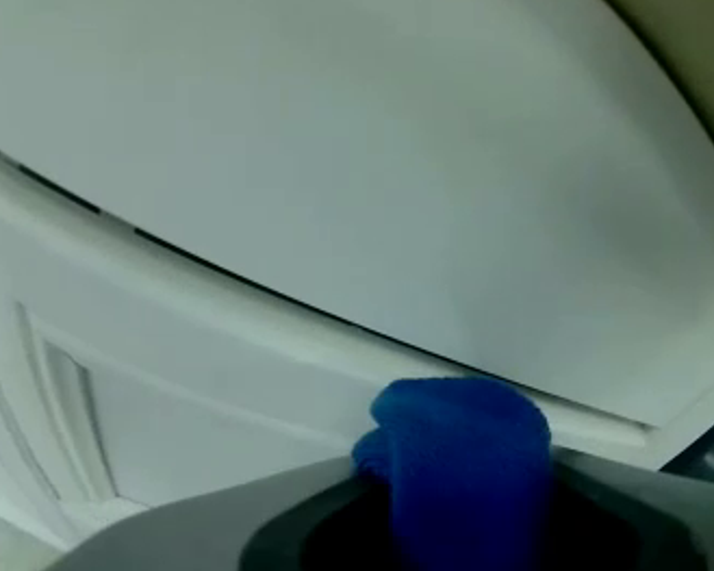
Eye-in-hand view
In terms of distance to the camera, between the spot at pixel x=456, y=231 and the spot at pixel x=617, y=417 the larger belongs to the spot at pixel x=617, y=417.
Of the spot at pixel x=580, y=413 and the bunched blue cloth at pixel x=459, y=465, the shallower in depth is the bunched blue cloth at pixel x=459, y=465.
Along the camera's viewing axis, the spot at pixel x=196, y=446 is 4.6 in out.
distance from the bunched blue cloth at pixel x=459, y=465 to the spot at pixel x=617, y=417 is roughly 3.5 in
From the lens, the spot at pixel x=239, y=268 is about 3.0 in away.
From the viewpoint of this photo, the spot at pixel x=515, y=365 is 3.4 in away.
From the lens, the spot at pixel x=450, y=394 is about 3.4 in away.
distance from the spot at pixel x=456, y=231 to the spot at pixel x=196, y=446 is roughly 4.7 in
